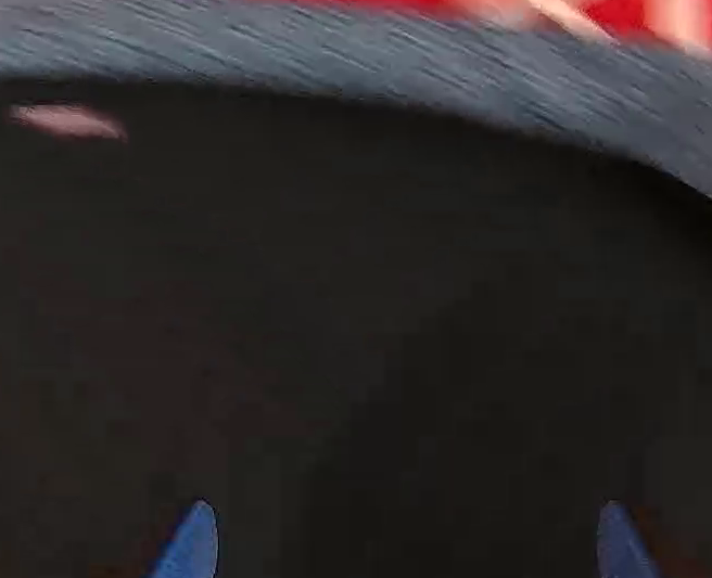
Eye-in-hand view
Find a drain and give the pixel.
Not in this picture
